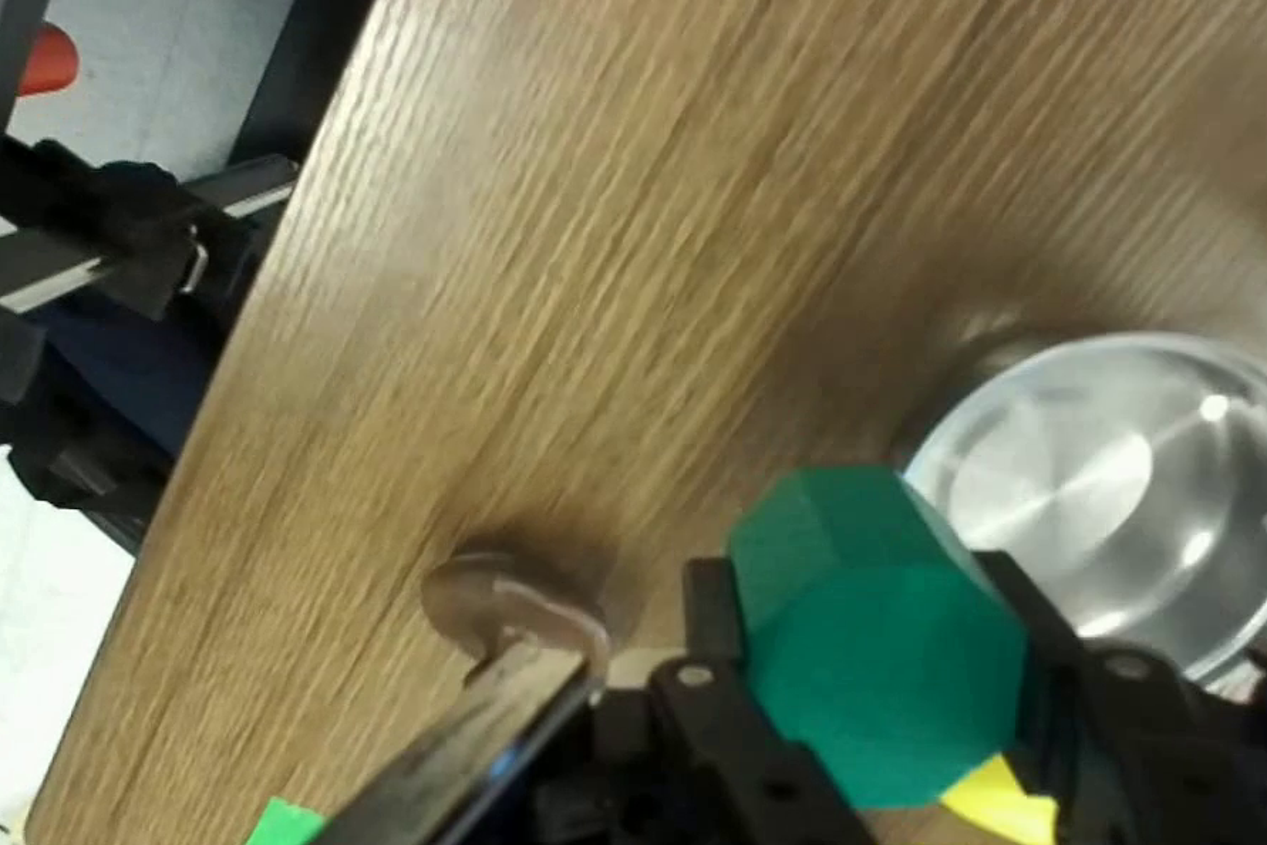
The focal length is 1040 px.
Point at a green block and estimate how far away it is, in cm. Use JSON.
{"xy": [885, 635], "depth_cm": 14.1}
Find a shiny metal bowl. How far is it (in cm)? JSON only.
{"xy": [1125, 464], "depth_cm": 24.6}
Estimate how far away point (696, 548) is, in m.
0.262
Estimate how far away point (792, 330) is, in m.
0.238
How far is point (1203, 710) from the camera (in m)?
0.125
